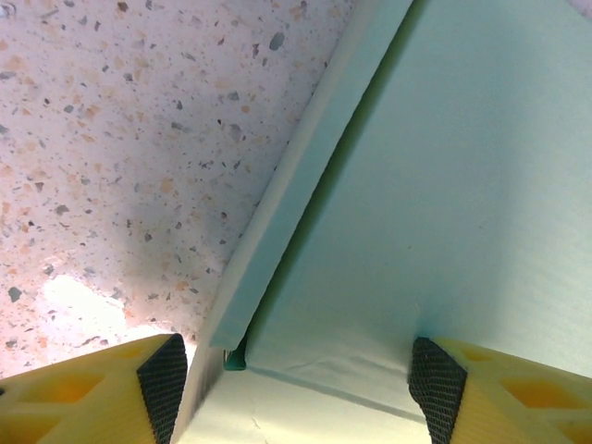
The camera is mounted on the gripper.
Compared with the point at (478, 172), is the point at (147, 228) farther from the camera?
yep
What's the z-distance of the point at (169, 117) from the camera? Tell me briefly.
Somewhere near 102 millimetres.
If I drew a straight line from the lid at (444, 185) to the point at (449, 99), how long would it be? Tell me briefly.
approx 19 millimetres
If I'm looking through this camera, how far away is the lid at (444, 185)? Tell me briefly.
I'd say 81 millimetres.
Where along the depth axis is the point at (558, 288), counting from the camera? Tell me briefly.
Depth: 96 millimetres.
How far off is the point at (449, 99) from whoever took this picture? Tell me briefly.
Somewhere near 78 millimetres.
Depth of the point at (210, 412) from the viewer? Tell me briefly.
Approximately 86 millimetres.
